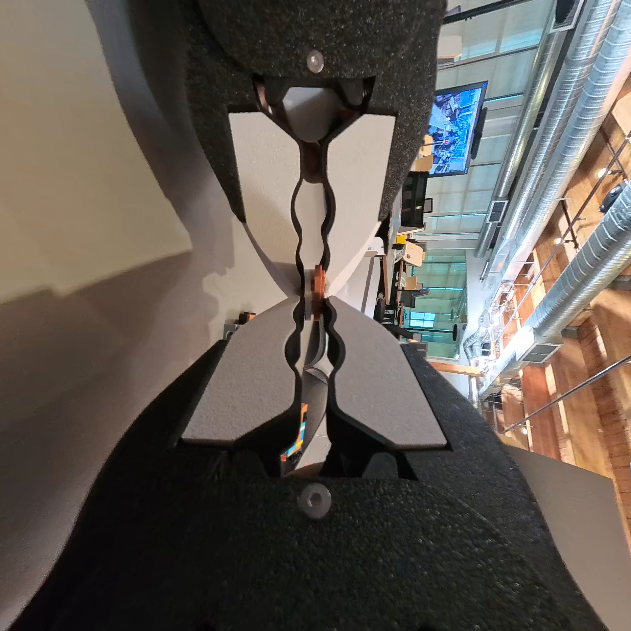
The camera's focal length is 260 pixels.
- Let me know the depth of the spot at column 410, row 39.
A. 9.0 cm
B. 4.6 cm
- A
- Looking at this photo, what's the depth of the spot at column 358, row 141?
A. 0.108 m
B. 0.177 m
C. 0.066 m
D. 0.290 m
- A
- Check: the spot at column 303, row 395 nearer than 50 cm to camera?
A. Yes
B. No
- A
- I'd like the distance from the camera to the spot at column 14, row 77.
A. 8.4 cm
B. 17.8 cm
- A
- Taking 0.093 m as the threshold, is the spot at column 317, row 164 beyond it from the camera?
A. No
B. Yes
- B
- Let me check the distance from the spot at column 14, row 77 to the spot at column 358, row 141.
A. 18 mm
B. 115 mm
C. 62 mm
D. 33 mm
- B
